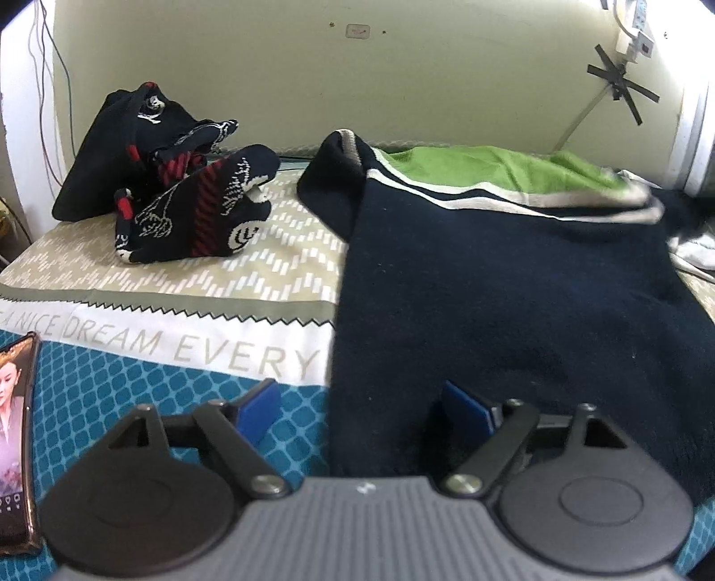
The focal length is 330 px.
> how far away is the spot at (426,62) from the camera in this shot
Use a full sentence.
Relative to the camera, the spot at (426,62) sits at a depth of 378 mm.
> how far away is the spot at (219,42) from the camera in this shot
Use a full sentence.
Relative to the camera, the spot at (219,42) sits at a depth of 335 mm.
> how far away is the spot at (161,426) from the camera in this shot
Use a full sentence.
Relative to the camera, the spot at (161,426) sits at a depth of 78 mm.
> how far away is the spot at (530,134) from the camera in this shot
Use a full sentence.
Relative to the camera, the spot at (530,134) sits at a depth of 453 mm.
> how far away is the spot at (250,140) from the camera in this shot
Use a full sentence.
Relative to the camera, the spot at (250,140) sits at a depth of 432 mm.
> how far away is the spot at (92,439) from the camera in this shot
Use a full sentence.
Relative to the camera, the spot at (92,439) sits at a depth of 120 mm.
